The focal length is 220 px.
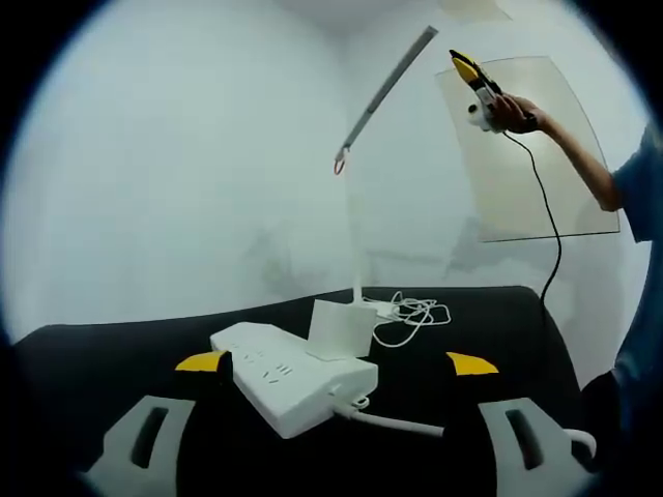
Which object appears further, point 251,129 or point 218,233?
point 251,129

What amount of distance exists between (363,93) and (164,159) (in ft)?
3.111

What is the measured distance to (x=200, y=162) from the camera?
49.5cm

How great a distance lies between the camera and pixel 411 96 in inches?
28.04

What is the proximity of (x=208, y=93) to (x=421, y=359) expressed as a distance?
2.895 feet

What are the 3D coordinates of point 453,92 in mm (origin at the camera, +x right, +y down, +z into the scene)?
(450, -629, 583)

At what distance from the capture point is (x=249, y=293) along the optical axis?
59.6 centimetres

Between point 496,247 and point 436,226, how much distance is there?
22.7 centimetres

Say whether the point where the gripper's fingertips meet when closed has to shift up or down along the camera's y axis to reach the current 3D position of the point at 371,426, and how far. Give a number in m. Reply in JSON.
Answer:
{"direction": "down", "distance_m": 0.072}

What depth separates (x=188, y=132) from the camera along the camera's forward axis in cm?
45.7

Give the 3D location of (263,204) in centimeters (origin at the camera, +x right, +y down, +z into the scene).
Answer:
(-22.9, -15.7, 64.4)

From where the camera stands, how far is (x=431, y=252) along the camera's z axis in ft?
2.359

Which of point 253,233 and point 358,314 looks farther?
point 253,233

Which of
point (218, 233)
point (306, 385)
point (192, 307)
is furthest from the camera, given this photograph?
point (218, 233)

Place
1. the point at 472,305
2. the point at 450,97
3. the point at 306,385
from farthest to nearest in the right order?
the point at 450,97 > the point at 472,305 > the point at 306,385

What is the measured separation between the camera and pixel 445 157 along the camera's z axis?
0.654 m

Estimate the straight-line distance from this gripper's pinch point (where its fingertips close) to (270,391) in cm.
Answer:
6.8

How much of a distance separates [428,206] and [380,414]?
0.715 m

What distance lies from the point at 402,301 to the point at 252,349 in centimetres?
40.7

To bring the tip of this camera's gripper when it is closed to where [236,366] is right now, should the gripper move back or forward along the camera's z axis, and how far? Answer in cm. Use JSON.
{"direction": "forward", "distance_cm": 5.1}

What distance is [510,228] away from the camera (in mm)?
518

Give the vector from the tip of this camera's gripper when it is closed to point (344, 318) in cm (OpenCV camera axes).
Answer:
(0.9, 0.5, 6.0)

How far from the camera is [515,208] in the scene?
500 mm

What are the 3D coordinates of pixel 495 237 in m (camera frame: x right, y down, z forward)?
(0.498, -0.054, 0.555)

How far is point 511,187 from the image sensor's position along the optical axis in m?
0.503

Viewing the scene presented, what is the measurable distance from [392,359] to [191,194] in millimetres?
599

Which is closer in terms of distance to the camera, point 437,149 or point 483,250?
point 483,250
